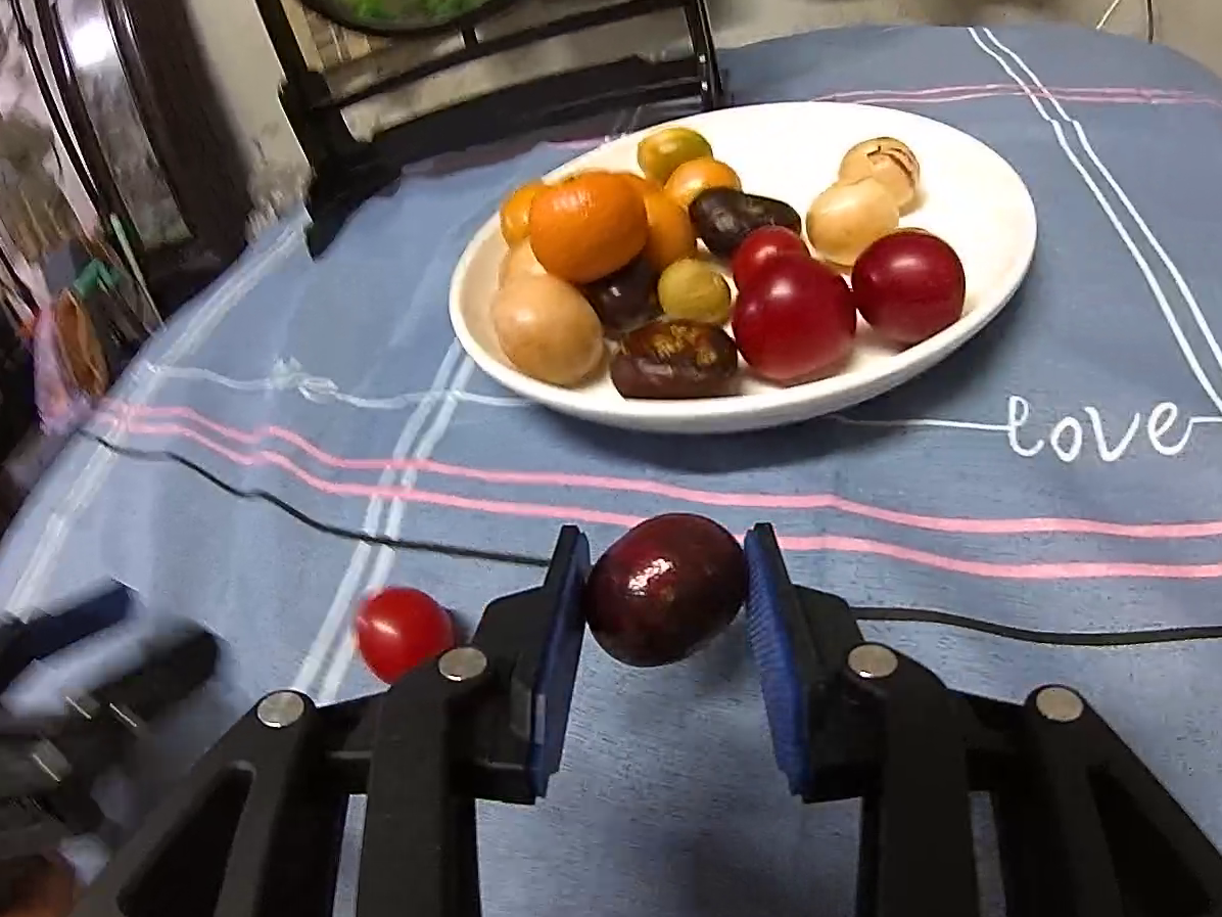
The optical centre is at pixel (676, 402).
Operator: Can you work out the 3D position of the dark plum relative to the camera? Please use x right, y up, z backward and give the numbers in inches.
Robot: (0.0, -1.4, -4.1)
